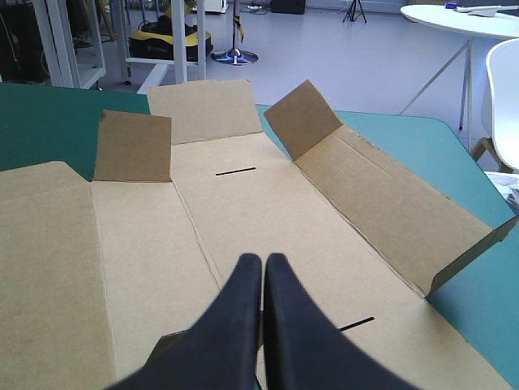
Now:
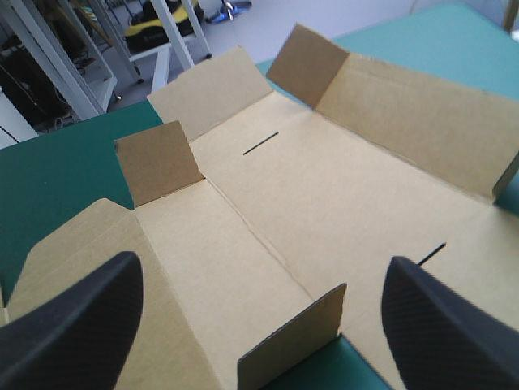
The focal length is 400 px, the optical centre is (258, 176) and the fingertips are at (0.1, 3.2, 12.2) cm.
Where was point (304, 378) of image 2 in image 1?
out of view
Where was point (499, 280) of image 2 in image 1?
[409, 366]
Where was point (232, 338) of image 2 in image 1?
[144, 333]
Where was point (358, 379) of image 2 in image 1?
out of view
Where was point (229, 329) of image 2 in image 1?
[144, 323]
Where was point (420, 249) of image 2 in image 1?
[350, 314]
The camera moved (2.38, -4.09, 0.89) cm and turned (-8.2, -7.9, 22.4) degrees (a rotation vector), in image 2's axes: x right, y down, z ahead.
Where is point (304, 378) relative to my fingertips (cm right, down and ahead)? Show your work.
Match in image 1: out of view, so can't triangulate
Depth by eye ~ 30.3 cm
Right of the camera ~ 3.5 cm
Down from the camera ~ 15.1 cm
From the fingertips = (right, down, depth) - fingertips = (3.5, 15.1, 30.3) - (0.1, 3.2, 12.2) = (3.4, 11.9, 18.1) cm
Would the fingertips close on that exact spot? no
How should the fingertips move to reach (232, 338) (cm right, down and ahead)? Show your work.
Match in image 1: (144, 333)
Lens distortion: small
With the camera's turn undone = (144, 333) rotated by (8.2, 7.9, -22.4) degrees = (257, 288)
Parallax in y = 288 - 338 = -50 px
Pixels from centre = 288 - 176 = 112 px
Depth = (focal length * move down - pixels from centre * move ahead) / parallax = (400 * (-4.09) - 112 * 0.89) / (-50) = (-1636 - 99.68) / (-50) = -1735.68 / (-50) = 34.7 cm
Right of the camera = (x - centre x) * depth / focal length = (232 - 258) * 34.7 / 400 = -2.3 cm
Down from the camera = (y - centre y) * depth / focal length = (338 - 176) * 34.7 / 400 = 14.1 cm
From the fingertips = (right, down, depth) - fingertips = (-2.3, 14.1, 34.7) - (0.1, 3.2, 12.2) = (-2.4, 10.9, 22.5) cm
Would the fingertips close on that exact spot? no
